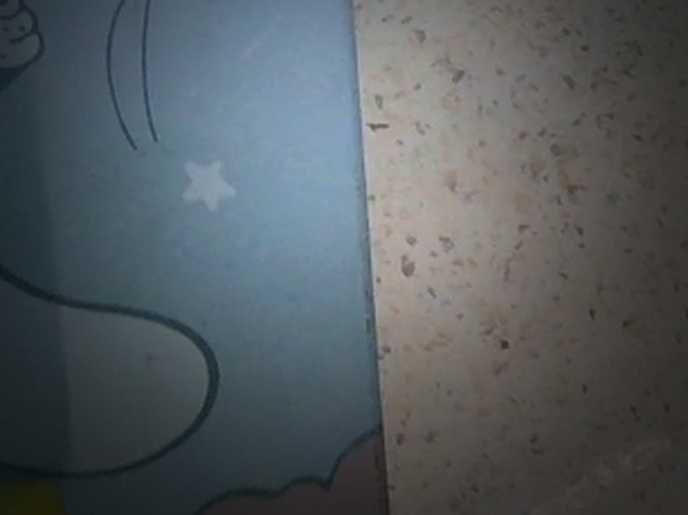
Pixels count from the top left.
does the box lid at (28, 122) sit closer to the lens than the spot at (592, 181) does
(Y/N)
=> Y
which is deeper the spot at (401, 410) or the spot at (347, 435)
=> Probably the spot at (401, 410).
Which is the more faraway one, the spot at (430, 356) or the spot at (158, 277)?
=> Looks like the spot at (430, 356).
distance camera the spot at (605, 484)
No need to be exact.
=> Maybe 20 cm.
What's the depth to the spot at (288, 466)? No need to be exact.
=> Close to 11 cm.
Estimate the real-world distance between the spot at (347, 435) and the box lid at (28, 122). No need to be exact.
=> roughly 5 cm
